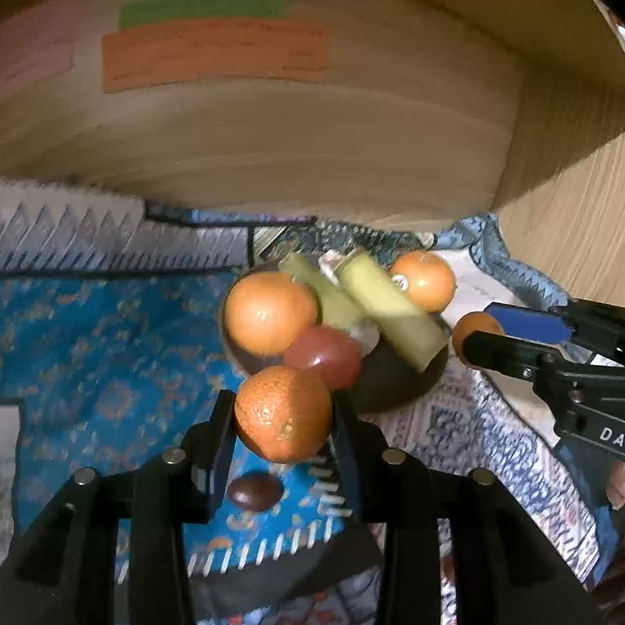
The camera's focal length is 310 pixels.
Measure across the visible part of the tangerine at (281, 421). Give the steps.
Real size ≈ 3.4 cm
Endpoints: (273, 462), (292, 367)
Apparent size = √((292 - 273)² + (462 - 367)²) = 97 px
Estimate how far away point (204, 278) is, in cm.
28.7
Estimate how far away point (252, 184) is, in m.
0.289
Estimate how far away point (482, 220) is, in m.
0.374
